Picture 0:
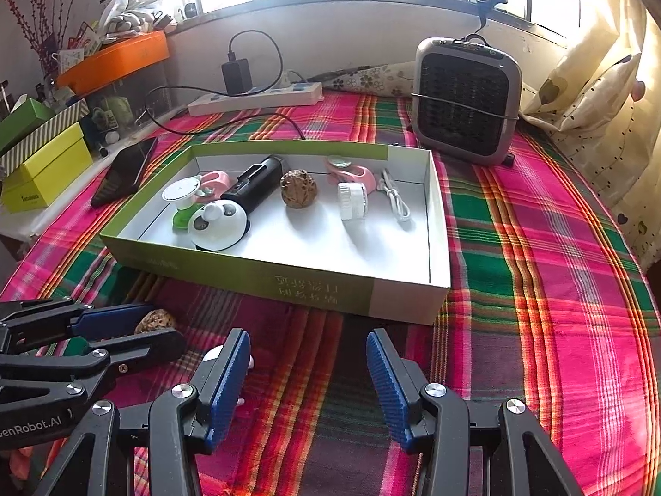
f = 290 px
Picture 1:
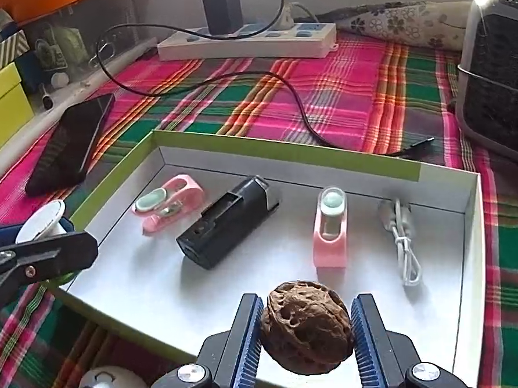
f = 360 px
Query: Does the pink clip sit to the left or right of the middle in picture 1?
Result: Left.
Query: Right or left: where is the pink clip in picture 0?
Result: Left.
